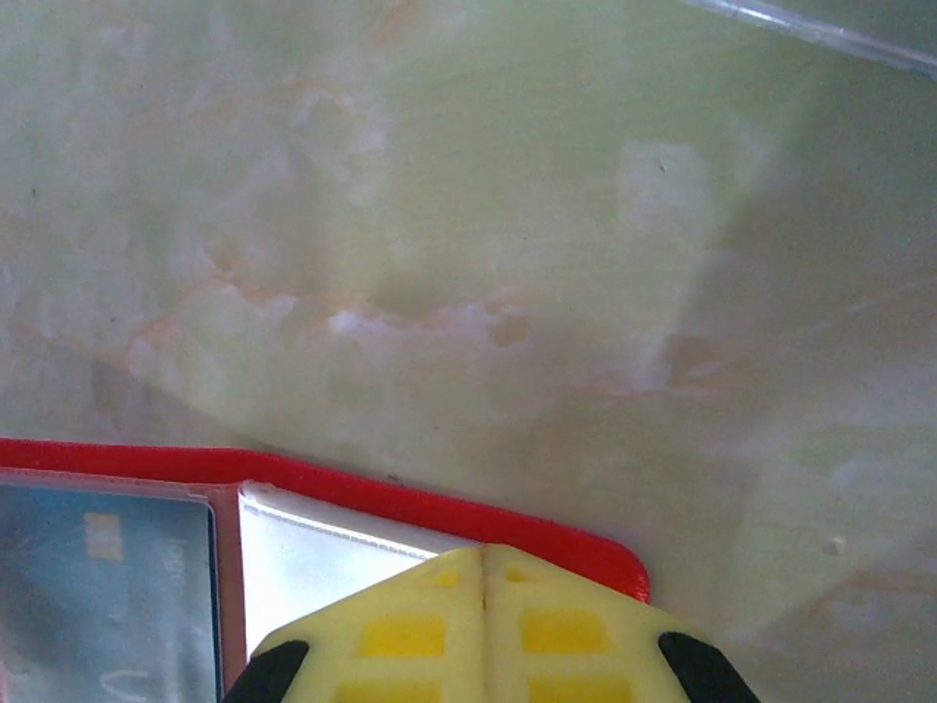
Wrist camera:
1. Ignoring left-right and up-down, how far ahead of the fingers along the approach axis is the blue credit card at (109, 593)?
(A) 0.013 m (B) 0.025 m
B
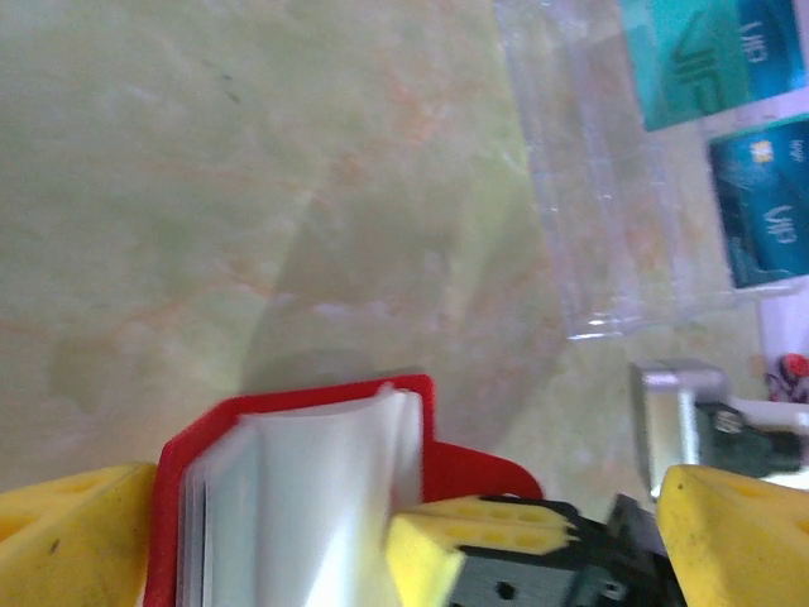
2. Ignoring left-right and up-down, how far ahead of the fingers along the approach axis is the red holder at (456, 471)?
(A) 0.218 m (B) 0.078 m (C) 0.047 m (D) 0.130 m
B
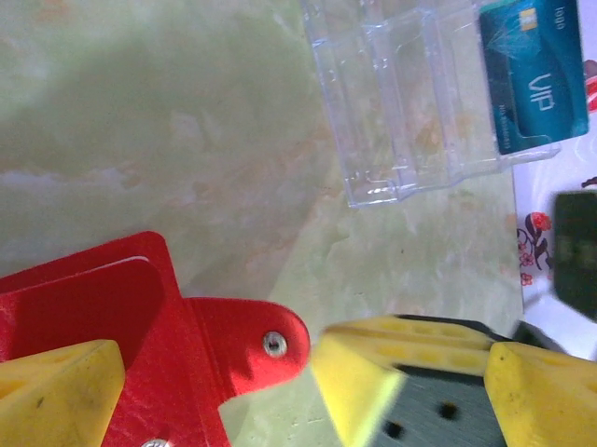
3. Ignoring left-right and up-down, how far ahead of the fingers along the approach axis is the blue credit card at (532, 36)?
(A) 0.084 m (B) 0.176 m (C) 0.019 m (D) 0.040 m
B
